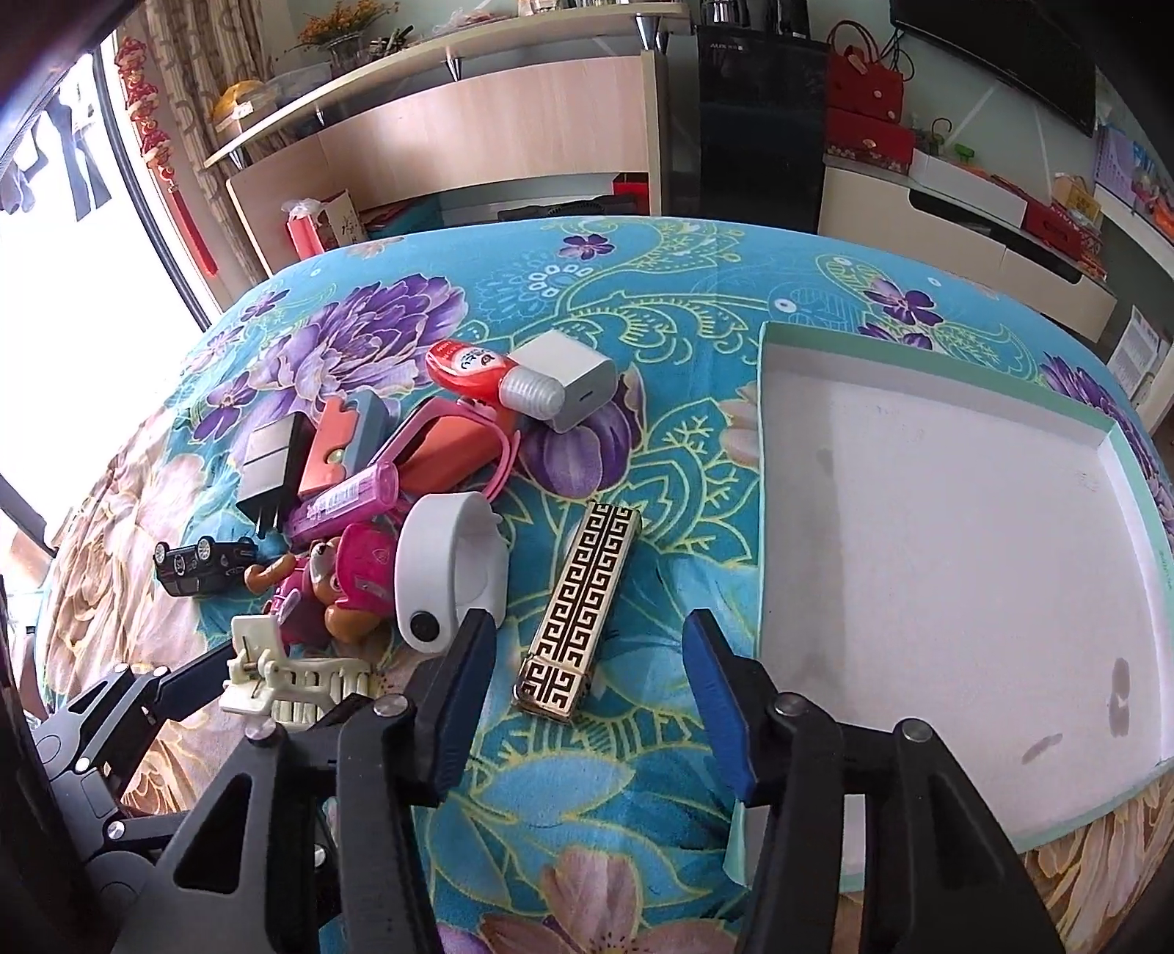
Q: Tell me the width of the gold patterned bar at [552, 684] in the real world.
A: 1.9 cm.
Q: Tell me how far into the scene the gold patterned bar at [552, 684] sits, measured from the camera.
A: 12.9 cm.
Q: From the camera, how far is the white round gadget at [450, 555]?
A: 12.5 cm.
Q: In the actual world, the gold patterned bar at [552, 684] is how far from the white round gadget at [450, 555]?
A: 4.9 cm.
